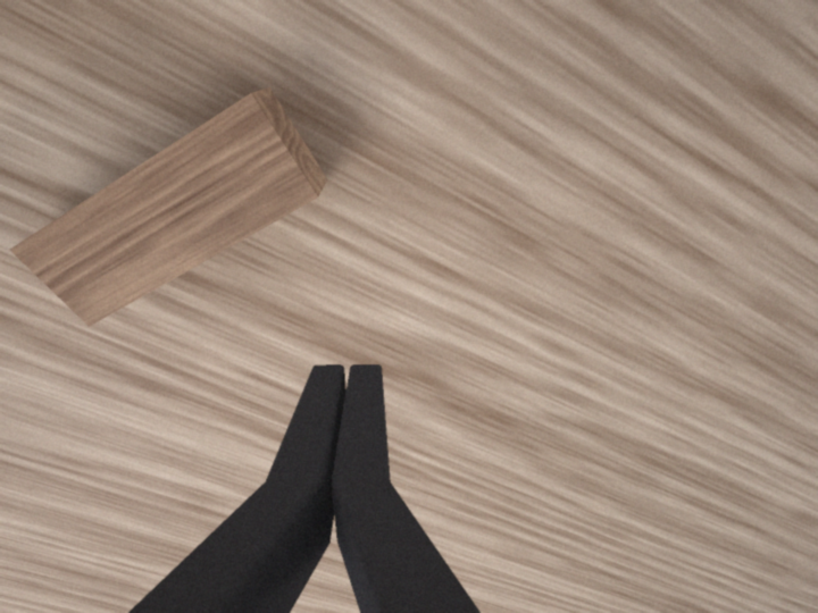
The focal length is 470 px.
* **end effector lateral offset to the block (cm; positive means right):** -4.6
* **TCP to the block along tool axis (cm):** 4.4
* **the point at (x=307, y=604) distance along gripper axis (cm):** 7.1
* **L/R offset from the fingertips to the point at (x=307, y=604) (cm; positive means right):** -3.8
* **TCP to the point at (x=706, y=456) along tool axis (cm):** 6.6
